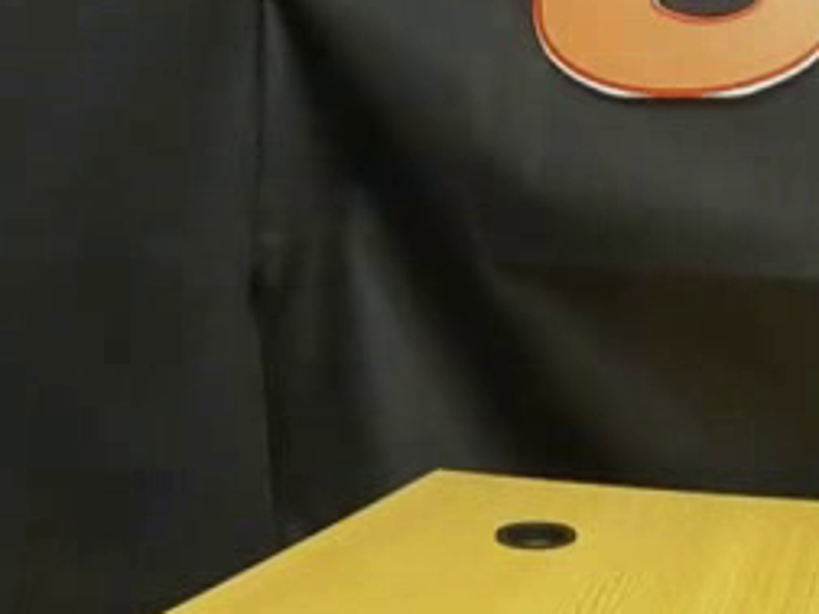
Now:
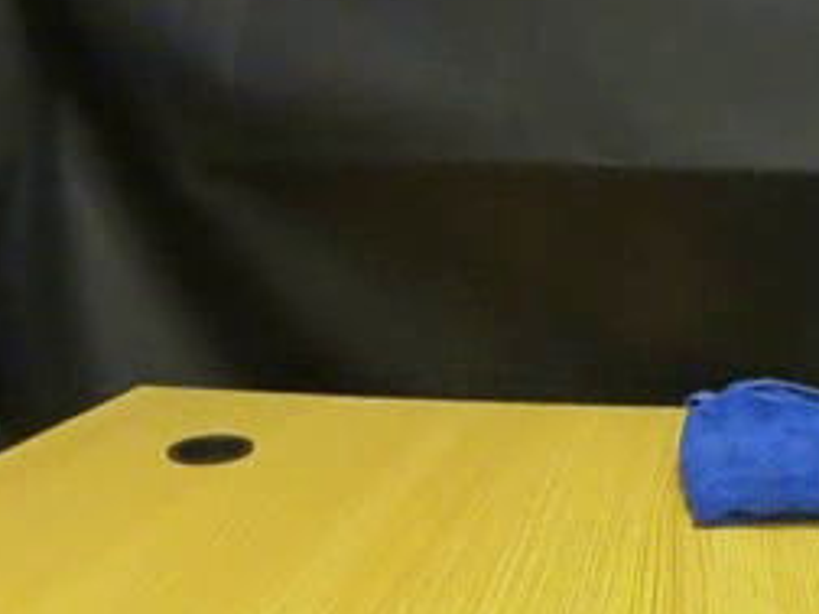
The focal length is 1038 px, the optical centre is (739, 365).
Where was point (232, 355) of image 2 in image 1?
[525, 447]
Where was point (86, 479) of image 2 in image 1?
[417, 557]
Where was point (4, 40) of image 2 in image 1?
[295, 128]
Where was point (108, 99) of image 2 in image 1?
[406, 193]
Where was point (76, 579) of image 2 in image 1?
out of view
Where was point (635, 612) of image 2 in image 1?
out of view
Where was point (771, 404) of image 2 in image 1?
out of view
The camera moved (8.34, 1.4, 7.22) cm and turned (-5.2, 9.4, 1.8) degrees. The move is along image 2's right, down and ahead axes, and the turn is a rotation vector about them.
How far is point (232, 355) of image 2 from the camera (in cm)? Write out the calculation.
Same point in image 1: (525, 447)
Lens distortion: too large to triangulate
Depth by eye ≈ 76.3 cm
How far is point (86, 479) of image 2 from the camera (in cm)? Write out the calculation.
Same point in image 1: (417, 557)
Lens distortion: too large to triangulate
Depth by eye ≈ 51.0 cm
